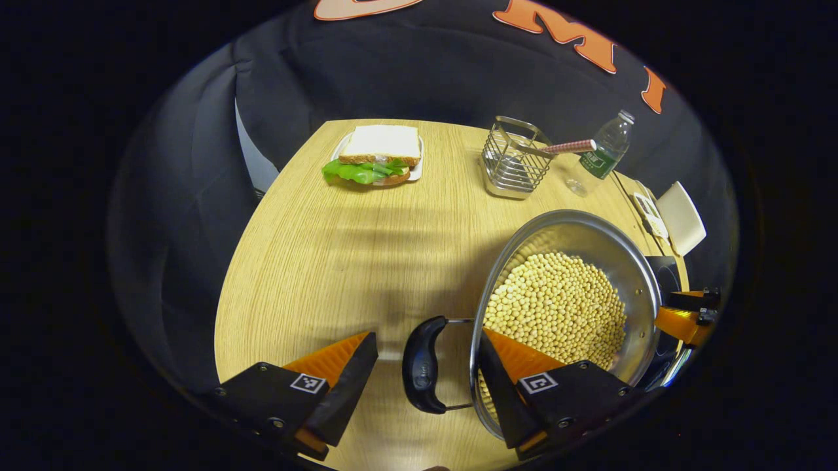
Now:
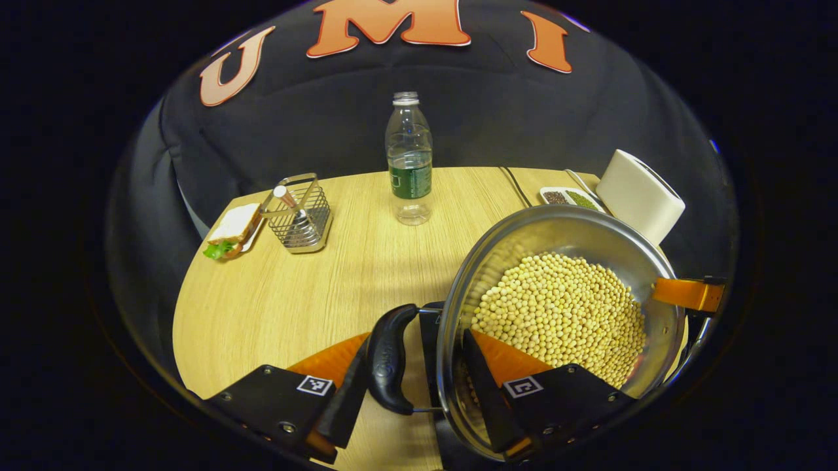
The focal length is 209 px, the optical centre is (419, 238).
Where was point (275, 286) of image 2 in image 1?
[252, 241]
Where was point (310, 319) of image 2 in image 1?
[278, 274]
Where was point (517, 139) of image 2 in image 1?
hidden
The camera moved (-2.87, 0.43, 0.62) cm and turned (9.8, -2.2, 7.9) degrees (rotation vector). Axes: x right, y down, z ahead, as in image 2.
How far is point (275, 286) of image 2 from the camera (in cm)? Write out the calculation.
Same point in image 1: (252, 241)
Lens distortion: too large to triangulate
Depth ≈ 21.2 cm
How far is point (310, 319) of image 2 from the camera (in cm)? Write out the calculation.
Same point in image 1: (278, 274)
Lens distortion: too large to triangulate
Depth ≈ 18.5 cm
